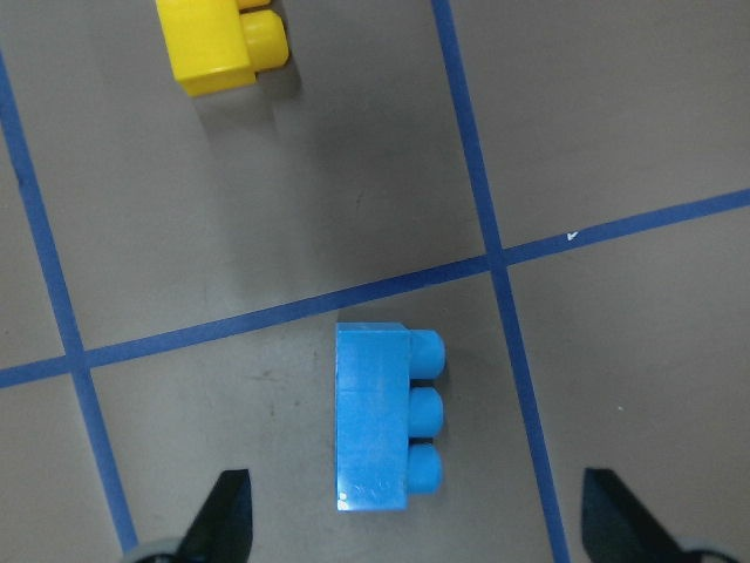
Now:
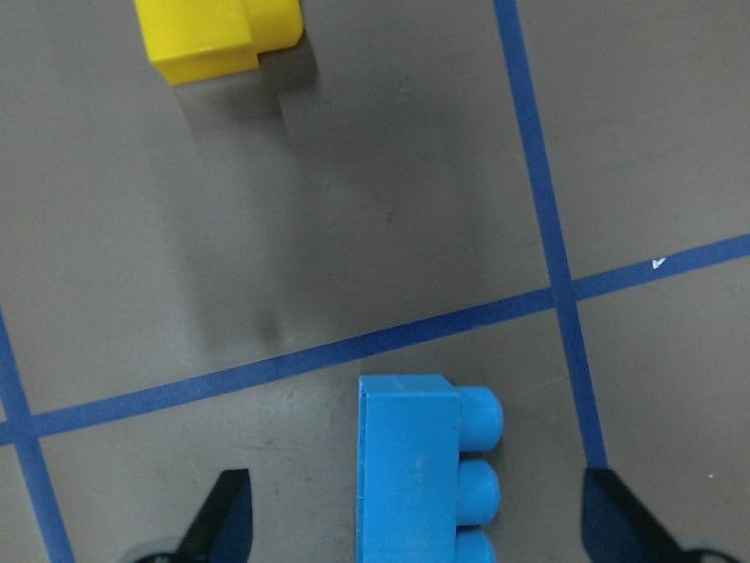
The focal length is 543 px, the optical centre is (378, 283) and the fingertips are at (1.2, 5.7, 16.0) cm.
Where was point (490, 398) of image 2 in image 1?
[435, 337]
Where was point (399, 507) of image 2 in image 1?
[364, 418]
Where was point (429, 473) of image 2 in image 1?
[386, 393]
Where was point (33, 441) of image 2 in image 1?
[85, 371]
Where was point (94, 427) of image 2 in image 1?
[131, 360]
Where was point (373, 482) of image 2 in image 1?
[344, 399]
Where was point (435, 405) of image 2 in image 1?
[390, 339]
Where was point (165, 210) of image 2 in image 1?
[186, 194]
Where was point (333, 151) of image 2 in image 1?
[314, 148]
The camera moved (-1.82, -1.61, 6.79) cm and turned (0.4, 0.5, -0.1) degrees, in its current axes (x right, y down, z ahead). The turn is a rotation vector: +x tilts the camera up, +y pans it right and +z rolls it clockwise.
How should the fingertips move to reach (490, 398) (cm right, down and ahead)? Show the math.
Match in image 1: (435, 337)
Lens distortion: small
Without the rotation = (435, 337) rotated by (-0.4, -0.5, 0.1) degrees = (430, 341)
Shift in x = 430 - 490 = -60 px
Pixels from centre = 430 - 378 = 52 px
Depth = (focal length * move right - pixels from centre * move ahead) / shift = (543 * (-1.82) - 52 * 6.79) / (-60) = (-988.26 - 353.08) / (-60) = -1341.34 / (-60) = 22.4 cm
Right of the camera = (x - centre x) * depth / focal length = (490 - 378) * 22.4 / 543 = 4.6 cm
Down from the camera = (y - centre y) * depth / focal length = (398 - 283) * 22.4 / 543 = 4.7 cm
From the fingertips = (right, down, depth) - fingertips = (4.6, 4.7, 22.4) - (1.2, 5.7, 16.0) = (3.4, -1.0, 6.4) cm
Between the fingers? no
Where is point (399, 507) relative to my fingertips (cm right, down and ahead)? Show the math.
Match in image 1: (364, 418)
Lens distortion: small
Without the rotation = (364, 418) rotated by (-0.4, -0.5, 0.1) degrees = (359, 422)
Shift in y = 422 - 507 = -85 px
Pixels from centre = 422 - 283 = 139 px
Depth = (focal length * move down - pixels from centre * move ahead) / shift = (543 * (-1.61) - 139 * 6.79) / (-85) = (-874.23 - 943.81) / (-85) = -1818.04 / (-85) = 21.4 cm
Right of the camera = (x - centre x) * depth / focal length = (399 - 378) * 21.4 / 543 = 0.8 cm
Down from the camera = (y - centre y) * depth / focal length = (507 - 283) * 21.4 / 543 = 8.8 cm
From the fingertips = (right, down, depth) - fingertips = (0.8, 8.8, 21.4) - (1.2, 5.7, 16.0) = (-0.4, 3.1, 5.4) cm
Between the fingers? no
